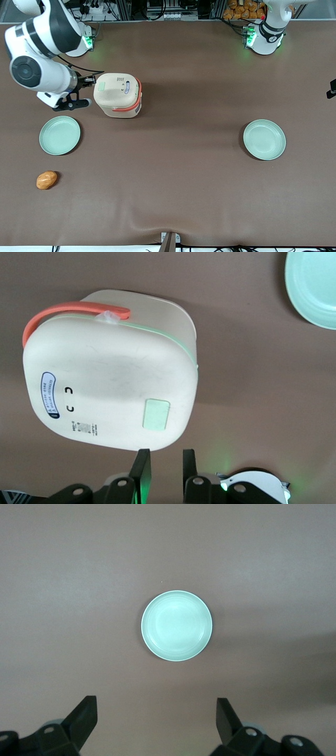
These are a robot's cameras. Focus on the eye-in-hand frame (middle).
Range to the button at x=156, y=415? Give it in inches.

10.4 in

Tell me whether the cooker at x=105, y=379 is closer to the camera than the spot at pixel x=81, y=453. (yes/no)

yes

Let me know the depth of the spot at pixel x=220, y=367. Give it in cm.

43.3 cm

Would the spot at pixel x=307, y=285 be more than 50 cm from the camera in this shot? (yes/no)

no

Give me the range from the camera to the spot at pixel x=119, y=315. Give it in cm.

25.0 cm

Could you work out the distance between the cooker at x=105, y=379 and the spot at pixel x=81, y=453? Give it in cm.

43.7 cm

